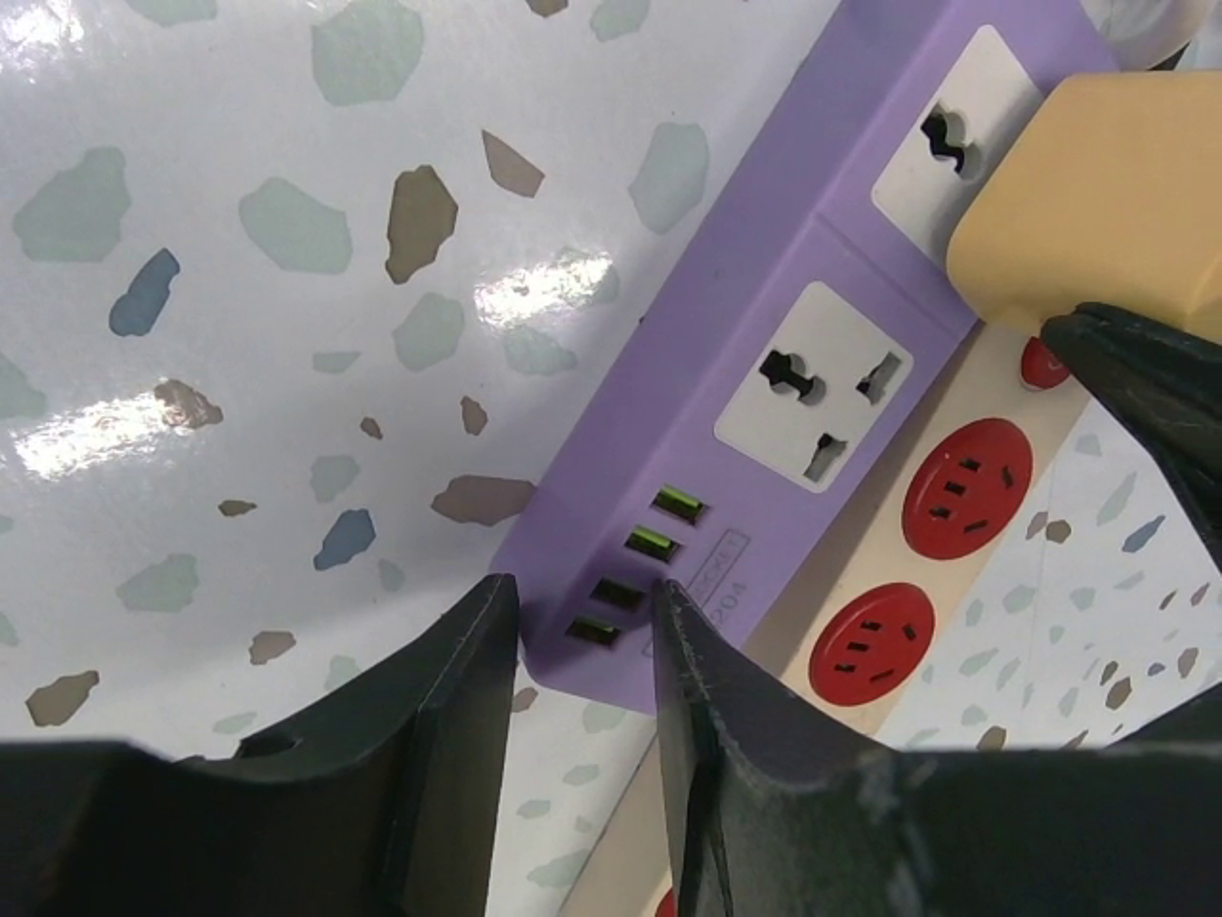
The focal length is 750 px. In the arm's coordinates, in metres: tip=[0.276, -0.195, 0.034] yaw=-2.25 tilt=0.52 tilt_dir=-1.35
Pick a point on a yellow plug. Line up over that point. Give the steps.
Yellow plug: pixel (1100, 209)
Going straight down, the gripper lands at: (582, 587)
Offset right in the picture: about 0.070 m
Offset up in the picture: about 0.074 m
Picture right, in the arm's axes = (cos(yaw), sin(yaw)) = (cos(-2.25), sin(-2.25)) = (-0.628, -0.778)
Picture up, in the arm's axes = (-sin(yaw), cos(yaw)) = (0.778, -0.628)
Move = offset right * picture right + offset up * picture up = 0.070 * (-0.628, -0.778) + 0.074 * (0.778, -0.628) = (0.014, -0.101) m
Target = tip + move = (0.276, -0.195) + (0.014, -0.101) = (0.290, -0.296) m
Distance to move = sqrt(0.014^2 + (-0.101)^2) = 0.102 m
Already lined up (within 0.02 m)? 0.102 >= 0.02, so no
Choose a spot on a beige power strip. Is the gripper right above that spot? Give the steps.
Beige power strip: pixel (863, 553)
Going straight down, the gripper lands at: (582, 587)
Offset right in the picture: about 0.067 m
Offset up in the picture: about -0.005 m (measured in the arm's xy plane; from this camera angle, the point appears above the landing spot)
Picture right, in the arm's axes = (cos(yaw), sin(yaw)) = (cos(-2.25), sin(-2.25)) = (-0.628, -0.778)
Picture up, in the arm's axes = (-sin(yaw), cos(yaw)) = (0.778, -0.628)
Move = offset right * picture right + offset up * picture up = 0.067 * (-0.628, -0.778) + (-0.005) * (0.778, -0.628) = (-0.046, -0.049) m
Target = tip + move = (0.276, -0.195) + (-0.046, -0.049) = (0.230, -0.244) m
Distance to move = sqrt((-0.046)^2 + (-0.049)^2) = 0.067 m
Lined up (within 0.02 m)? 0.067 >= 0.02, so no
